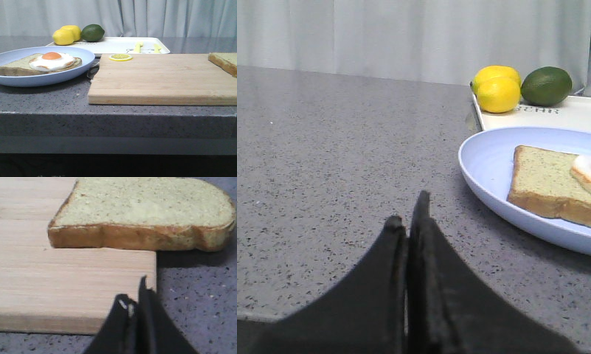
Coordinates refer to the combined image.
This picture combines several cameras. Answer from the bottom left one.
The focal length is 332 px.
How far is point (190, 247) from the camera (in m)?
0.250
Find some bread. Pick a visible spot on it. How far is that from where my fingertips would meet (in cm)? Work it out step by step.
Where the fingertips would meet: at (138, 317), depth ~ 11.7 cm
Bread: at (146, 211), depth ~ 26.4 cm
Ahead = object depth - fingertip depth = 26.4 - 11.7 = 14.7 cm
Right of the fingertips ~ 1.0 cm
Down from the fingertips ~ -4.4 cm
Distance = sqrt(ahead**2 + right**2 + down**2) = sqrt(14.7**2 + 1.0**2 + (-4.4)**2) = 15.4 cm
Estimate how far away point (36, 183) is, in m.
0.363
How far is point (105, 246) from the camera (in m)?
0.250
